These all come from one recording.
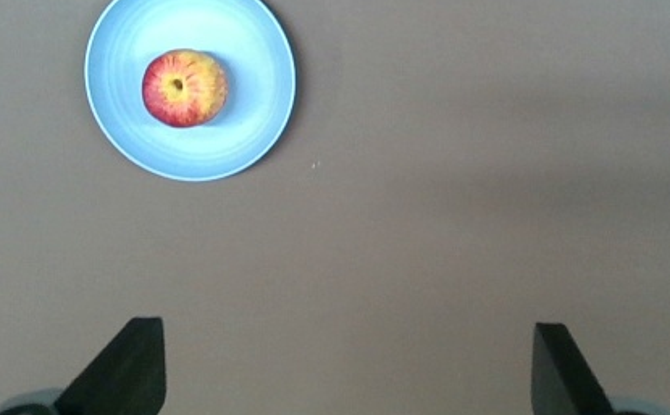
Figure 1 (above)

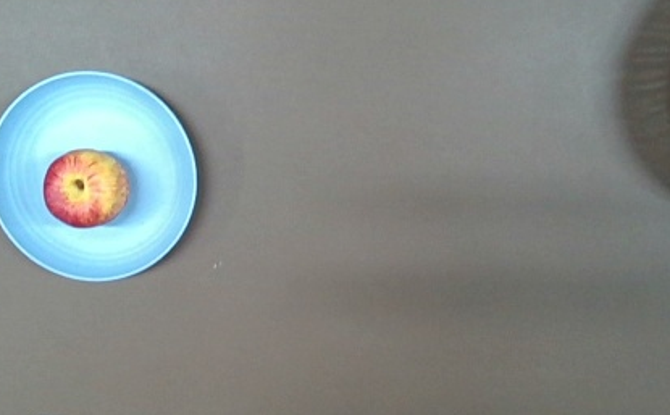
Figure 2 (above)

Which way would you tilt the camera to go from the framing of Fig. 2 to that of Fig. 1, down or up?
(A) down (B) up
A
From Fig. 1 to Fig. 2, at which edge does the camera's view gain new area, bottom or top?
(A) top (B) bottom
A
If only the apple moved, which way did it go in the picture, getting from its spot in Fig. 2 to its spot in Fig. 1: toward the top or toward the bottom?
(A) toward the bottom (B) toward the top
B
